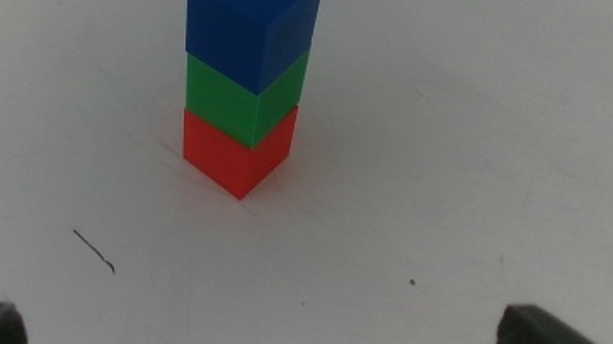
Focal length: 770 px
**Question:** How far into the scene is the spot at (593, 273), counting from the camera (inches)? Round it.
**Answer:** 19

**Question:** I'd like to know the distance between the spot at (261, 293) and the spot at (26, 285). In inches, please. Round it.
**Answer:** 5

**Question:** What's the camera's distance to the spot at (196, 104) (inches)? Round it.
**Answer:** 17

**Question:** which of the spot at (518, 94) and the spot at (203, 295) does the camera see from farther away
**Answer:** spot at (518, 94)

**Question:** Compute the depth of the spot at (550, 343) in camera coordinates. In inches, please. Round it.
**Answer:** 4

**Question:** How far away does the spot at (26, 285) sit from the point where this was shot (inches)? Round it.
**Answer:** 17

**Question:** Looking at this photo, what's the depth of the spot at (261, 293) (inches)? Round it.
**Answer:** 18

